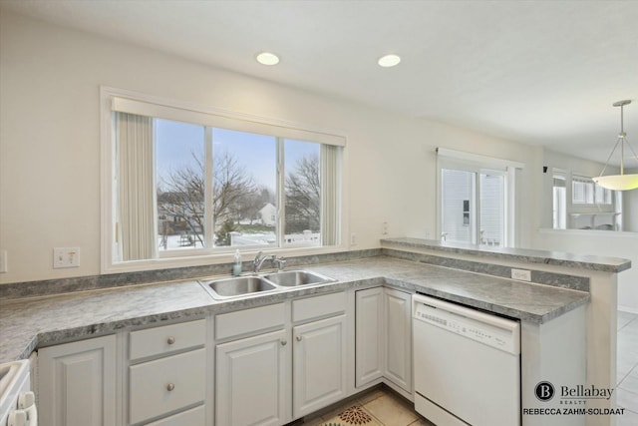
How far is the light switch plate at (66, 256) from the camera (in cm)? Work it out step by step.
Opposite edges: (53, 258), (80, 258)
Actual size: about 15.8 cm
Apparent size = 80 - 53 = 27 px
Focal length: about 290 px
Depth = focal length * actual size / apparent size = 290 * 15.8 / 27 = 169.7 cm
